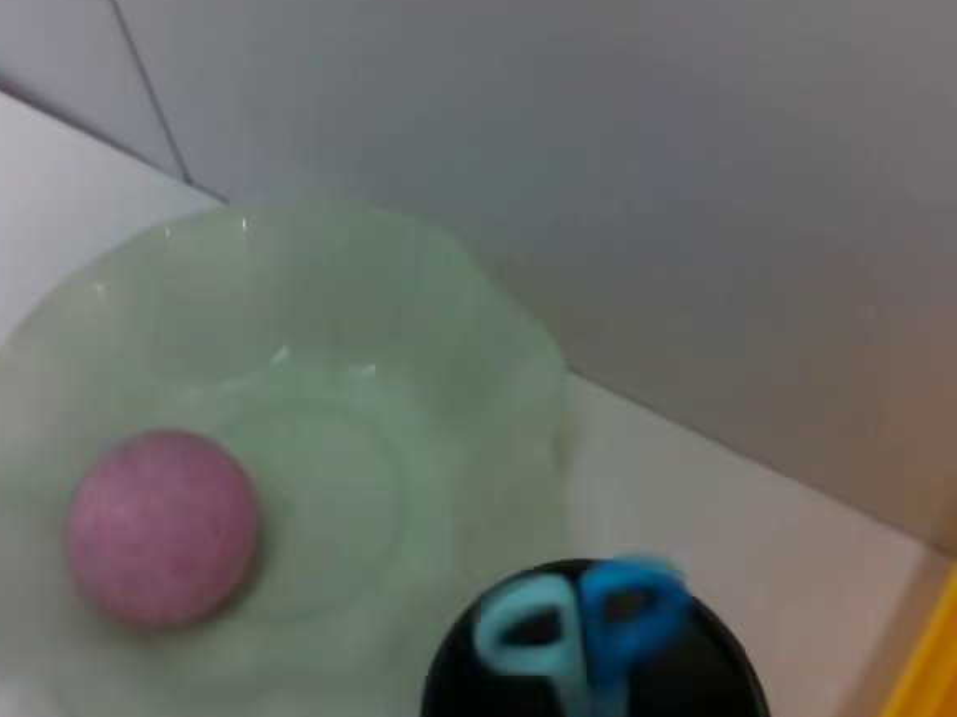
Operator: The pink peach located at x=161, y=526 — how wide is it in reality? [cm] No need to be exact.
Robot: 6 cm
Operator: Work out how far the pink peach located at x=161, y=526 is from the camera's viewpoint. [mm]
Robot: 325 mm
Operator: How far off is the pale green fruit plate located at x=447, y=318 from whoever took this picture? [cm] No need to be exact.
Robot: 38 cm
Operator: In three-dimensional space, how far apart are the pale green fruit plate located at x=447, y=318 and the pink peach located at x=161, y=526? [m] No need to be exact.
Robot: 0.13 m
